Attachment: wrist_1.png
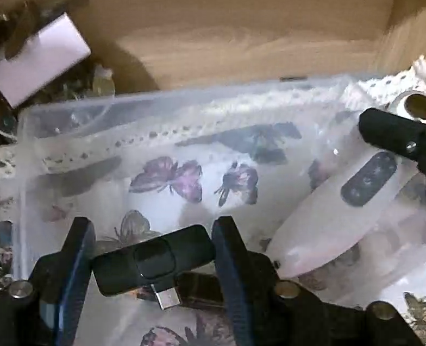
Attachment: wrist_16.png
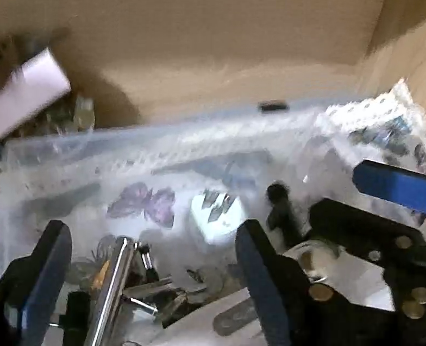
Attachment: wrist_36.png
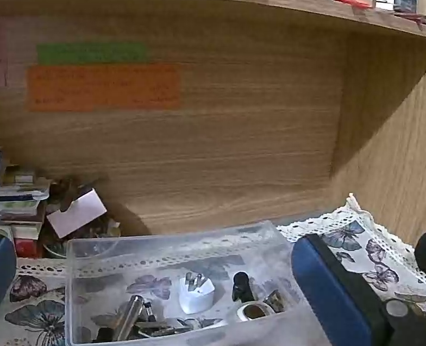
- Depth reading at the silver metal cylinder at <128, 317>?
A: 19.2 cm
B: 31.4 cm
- B
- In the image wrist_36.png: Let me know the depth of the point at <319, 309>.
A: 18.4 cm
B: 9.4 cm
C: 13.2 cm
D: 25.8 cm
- B
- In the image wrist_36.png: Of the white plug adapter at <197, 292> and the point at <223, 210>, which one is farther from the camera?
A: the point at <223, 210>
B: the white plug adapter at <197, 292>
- A
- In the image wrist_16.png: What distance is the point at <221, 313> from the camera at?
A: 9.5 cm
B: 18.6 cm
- B
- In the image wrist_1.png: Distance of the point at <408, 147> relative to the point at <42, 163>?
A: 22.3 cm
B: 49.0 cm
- A
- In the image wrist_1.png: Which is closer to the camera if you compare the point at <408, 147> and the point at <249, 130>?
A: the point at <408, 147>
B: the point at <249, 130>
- A
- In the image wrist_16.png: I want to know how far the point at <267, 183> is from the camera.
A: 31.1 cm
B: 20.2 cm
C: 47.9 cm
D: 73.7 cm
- A
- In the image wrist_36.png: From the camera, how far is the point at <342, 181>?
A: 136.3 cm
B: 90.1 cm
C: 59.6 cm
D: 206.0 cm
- C
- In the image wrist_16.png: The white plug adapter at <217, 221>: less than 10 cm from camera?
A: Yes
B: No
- B
